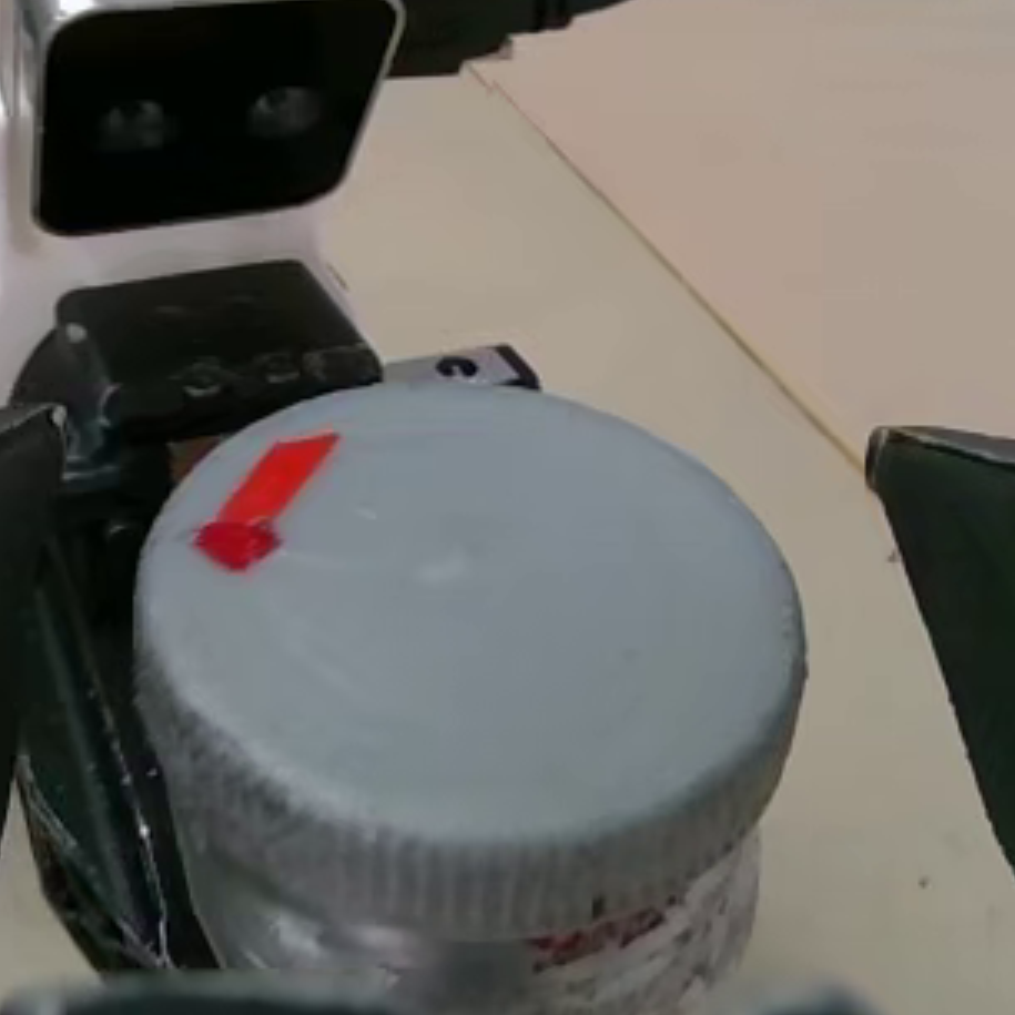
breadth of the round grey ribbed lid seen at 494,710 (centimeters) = 4.7
